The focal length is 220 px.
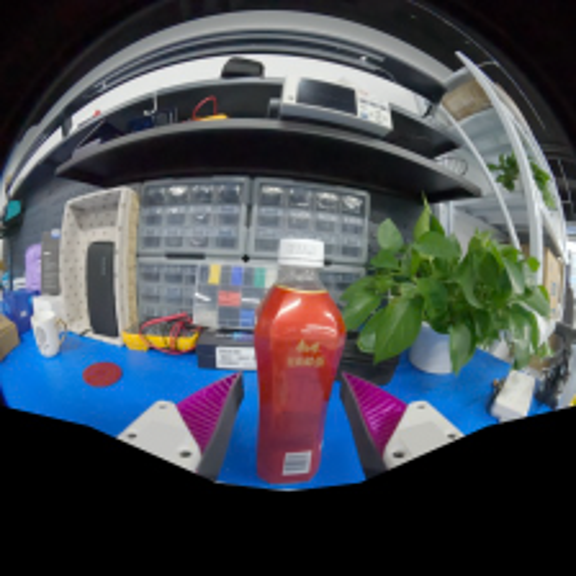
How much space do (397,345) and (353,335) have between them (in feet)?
0.527

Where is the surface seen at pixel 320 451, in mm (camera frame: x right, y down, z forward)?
(27, 146, 158)

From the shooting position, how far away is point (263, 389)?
0.140 m

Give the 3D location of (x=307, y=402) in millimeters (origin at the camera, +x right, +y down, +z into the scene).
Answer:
(12, 78, 136)

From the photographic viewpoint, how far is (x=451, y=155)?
0.607 m

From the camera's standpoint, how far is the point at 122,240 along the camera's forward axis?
371 millimetres

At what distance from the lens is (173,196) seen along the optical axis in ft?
1.465

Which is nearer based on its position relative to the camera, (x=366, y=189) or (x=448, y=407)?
(x=448, y=407)

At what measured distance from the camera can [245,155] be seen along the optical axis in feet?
1.513

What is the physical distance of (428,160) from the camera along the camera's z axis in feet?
1.187

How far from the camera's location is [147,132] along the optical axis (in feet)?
0.941

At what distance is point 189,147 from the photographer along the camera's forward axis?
15.12 inches

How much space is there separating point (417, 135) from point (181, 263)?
0.809m

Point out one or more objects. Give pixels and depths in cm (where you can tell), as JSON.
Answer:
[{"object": "red disc", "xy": [101, 374]}, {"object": "red bottle", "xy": [299, 381], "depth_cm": 13.2}, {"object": "leafy green plant", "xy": [453, 279]}]

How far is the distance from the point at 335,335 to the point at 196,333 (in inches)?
15.04

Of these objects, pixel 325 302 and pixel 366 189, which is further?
pixel 366 189

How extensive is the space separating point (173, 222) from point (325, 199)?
14.01 inches
